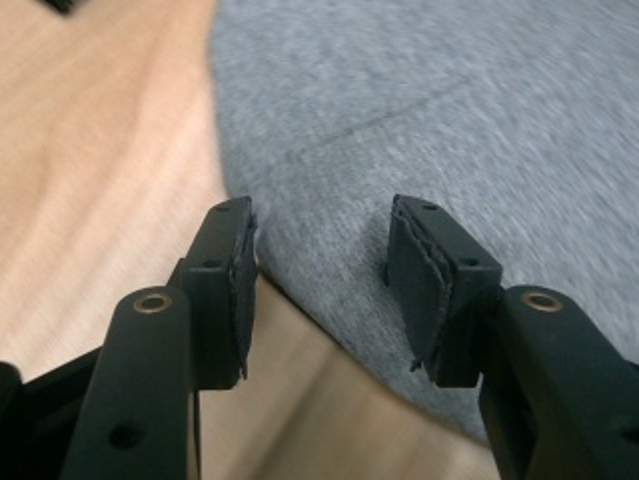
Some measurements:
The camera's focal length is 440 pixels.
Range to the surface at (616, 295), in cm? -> About 10.4 cm.
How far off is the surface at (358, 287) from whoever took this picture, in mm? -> About 100 mm.
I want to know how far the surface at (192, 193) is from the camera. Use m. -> About 0.118 m.
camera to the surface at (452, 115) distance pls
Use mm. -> About 119 mm.
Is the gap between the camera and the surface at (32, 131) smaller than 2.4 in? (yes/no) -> No.
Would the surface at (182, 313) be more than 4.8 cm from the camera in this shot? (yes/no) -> Yes.
